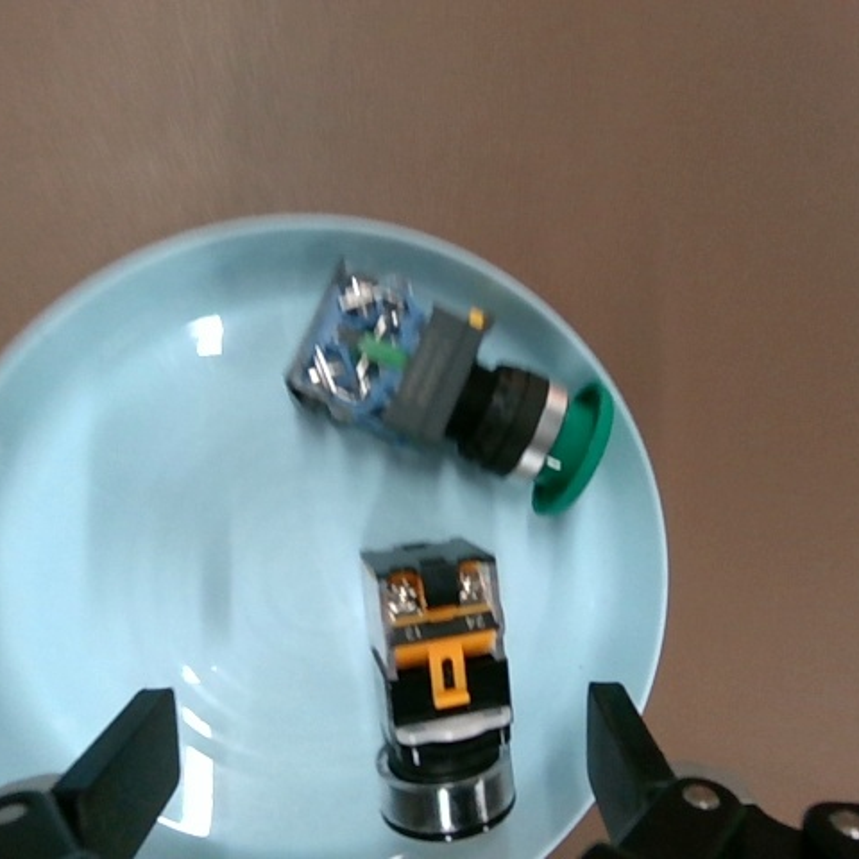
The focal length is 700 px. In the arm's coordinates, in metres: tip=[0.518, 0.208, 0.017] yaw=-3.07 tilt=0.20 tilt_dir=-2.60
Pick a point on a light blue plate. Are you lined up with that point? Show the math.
Light blue plate: at (140, 519)
Where the gripper would land: (386, 699)
Error right in the image ≈ -0.060 m
Error up in the image ≈ 0.042 m
Image right, in the arm's axes = (cos(yaw), sin(yaw)) = (cos(-3.07), sin(-3.07)) = (-0.997, -0.072)
Image up, in the arm's axes = (-sin(yaw), cos(yaw)) = (0.072, -0.997)
Move = error right × image right + error up × image up = -0.060 × (-0.997, -0.072) + 0.042 × (0.072, -0.997) = (0.063, -0.038) m
New position = tip + move = (0.518, 0.208) + (0.063, -0.038) = (0.581, 0.170) m
Distance to move = √(0.063² + (-0.038)²) = 0.074 m
Lined up (within 0.02 m)? 0.074 ≥ 0.02, so no
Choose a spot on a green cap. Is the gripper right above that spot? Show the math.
Green cap: at (580, 442)
Where the gripper would land: (386, 699)
Error right in the image ≈ 0.051 m
Error up in the image ≈ 0.059 m
Image right, in the arm's axes = (cos(yaw), sin(yaw)) = (cos(-3.07), sin(-3.07)) = (-0.997, -0.072)
Image up, in the arm's axes = (-sin(yaw), cos(yaw)) = (0.072, -0.997)
Move = error right × image right + error up × image up = 0.051 × (-0.997, -0.072) + 0.059 × (0.072, -0.997) = (-0.047, -0.062) m
New position = tip + move = (0.518, 0.208) + (-0.047, -0.062) = (0.471, 0.146) m
Distance to move = √((-0.047)² + (-0.062)²) = 0.078 m
Lined up (within 0.02 m)? 0.078 ≥ 0.02, so no
